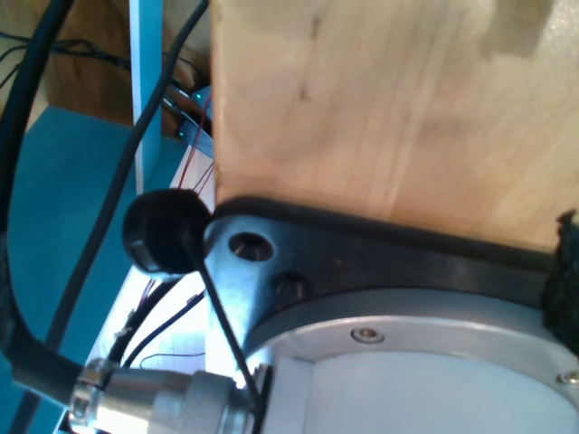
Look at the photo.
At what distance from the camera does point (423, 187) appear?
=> 4.9 in
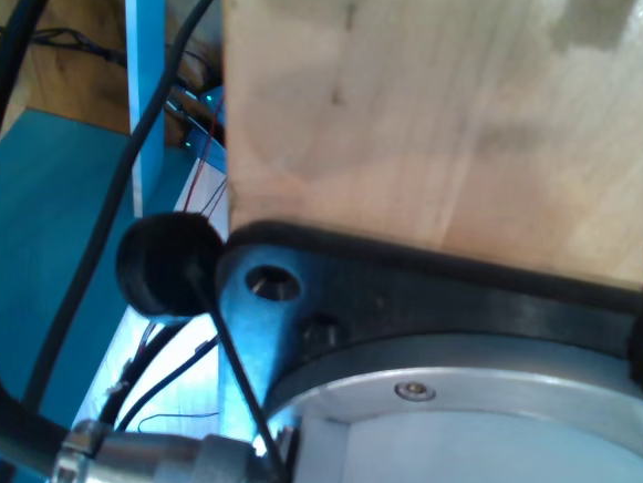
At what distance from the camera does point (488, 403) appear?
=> 5.5 in
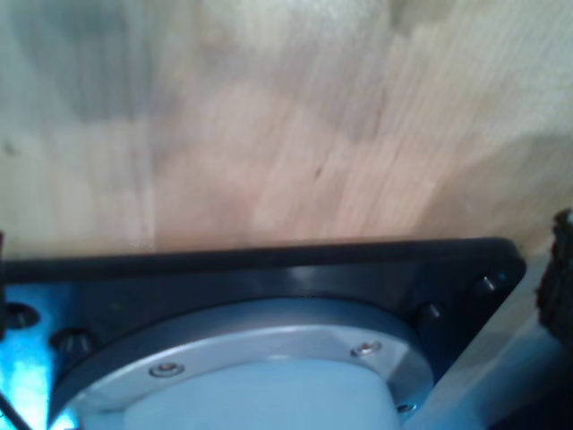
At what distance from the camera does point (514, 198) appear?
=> 5.6 in
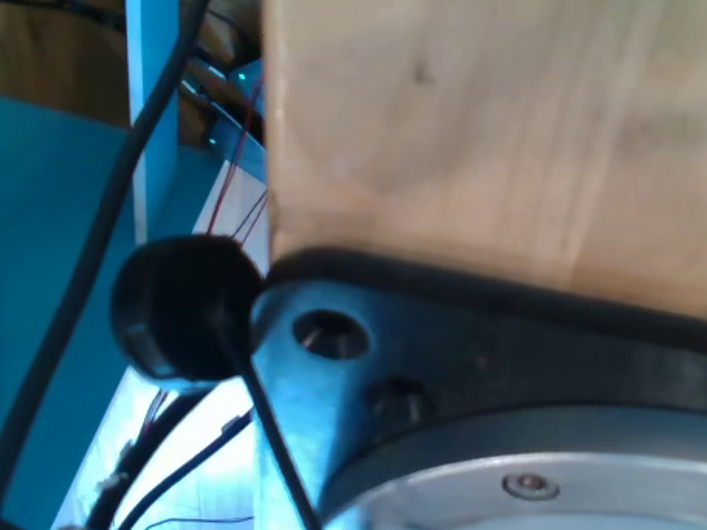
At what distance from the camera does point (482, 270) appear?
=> 5.3 in
